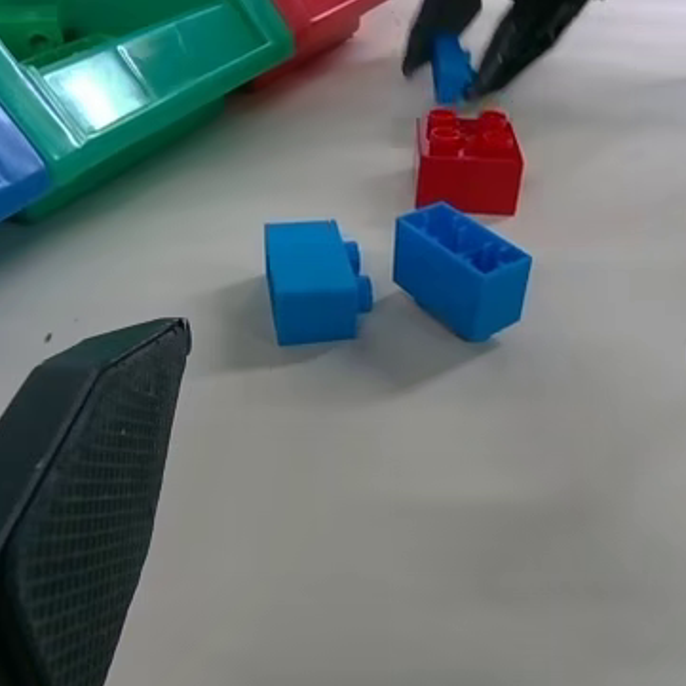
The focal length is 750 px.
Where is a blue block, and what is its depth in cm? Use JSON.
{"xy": [464, 272], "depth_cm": 17.6}
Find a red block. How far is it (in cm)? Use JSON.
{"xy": [470, 158], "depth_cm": 22.9}
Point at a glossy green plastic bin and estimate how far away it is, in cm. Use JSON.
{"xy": [156, 35], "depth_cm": 23.1}
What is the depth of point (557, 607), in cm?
12.8
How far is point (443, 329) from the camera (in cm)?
19.2
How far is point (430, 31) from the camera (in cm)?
32.3
